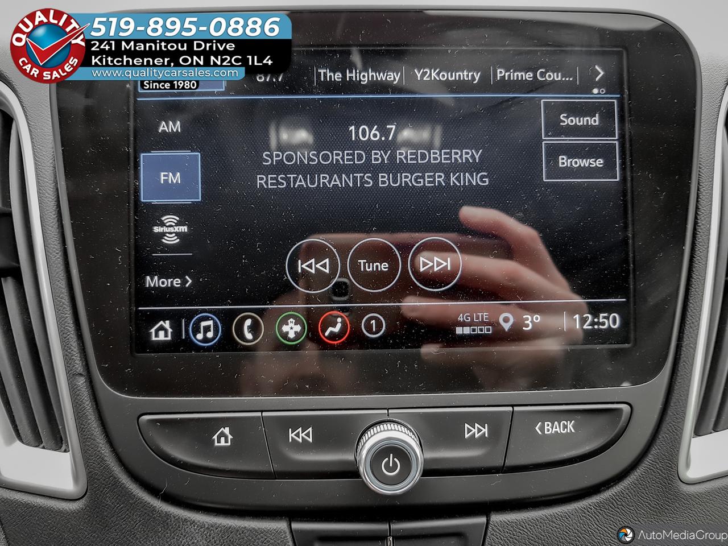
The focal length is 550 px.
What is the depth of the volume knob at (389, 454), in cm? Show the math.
Edges: (389, 421), (389, 495)
True size ≈ 2.5 cm
Apparent size = 495 - 421 = 74 px
Distance = focal length * true size / apparent size = 550 * 2.5 / 74 = 18.6 cm
